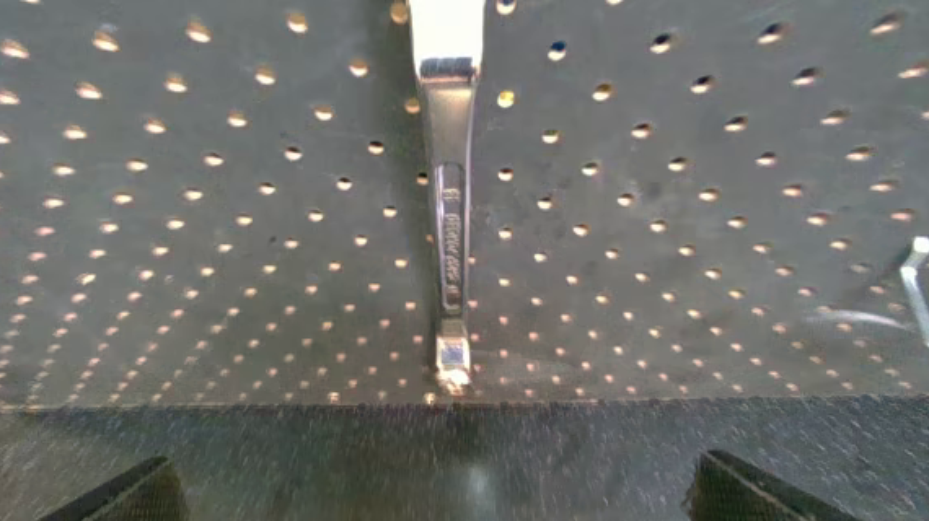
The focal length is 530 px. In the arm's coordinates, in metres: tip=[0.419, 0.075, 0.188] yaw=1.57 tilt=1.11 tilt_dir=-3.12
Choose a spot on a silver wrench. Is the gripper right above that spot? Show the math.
Silver wrench: at (450, 214)
Going straight down, the gripper lands: below the picture
Offset right in the picture ≈ 0.001 m
Offset up in the picture ≈ 0.092 m
Picture right, in the arm's axes = (cos(yaw), sin(yaw)) = (cos(1.57), sin(1.57)) = (0.001, 1.000)
Picture up, in the arm's axes = (-sin(yaw), cos(yaw)) = (-1.000, 0.001)
Move = offset right · picture right + offset up · picture up = 0.001 · (0.001, 1.000) + 0.092 · (-1.000, 0.001) = (-0.092, 0.001) m
New position = tip + move = (0.419, 0.075) + (-0.092, 0.001) = (0.327, 0.076) m
Distance to move = √((-0.092)² + 0.001²) = 0.092 m
Lined up (within 0.02 m)? 0.092 ≥ 0.02, so no
